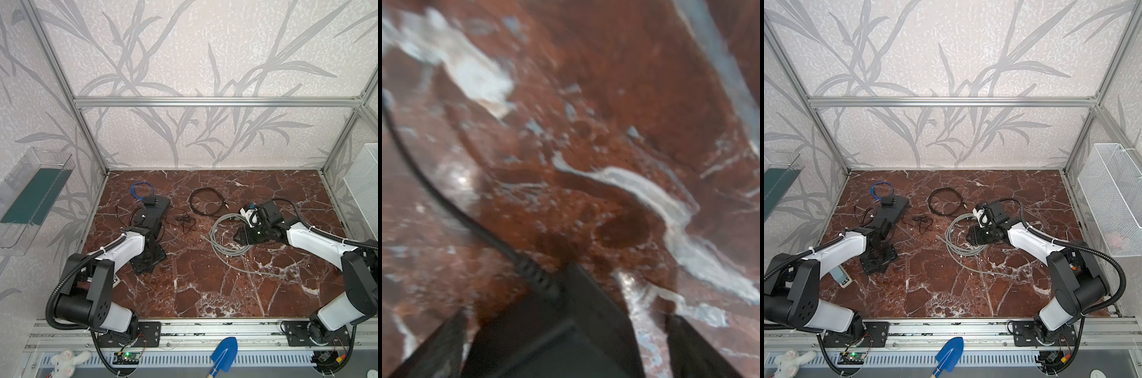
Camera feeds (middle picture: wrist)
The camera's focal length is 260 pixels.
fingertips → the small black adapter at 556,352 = 1 inch
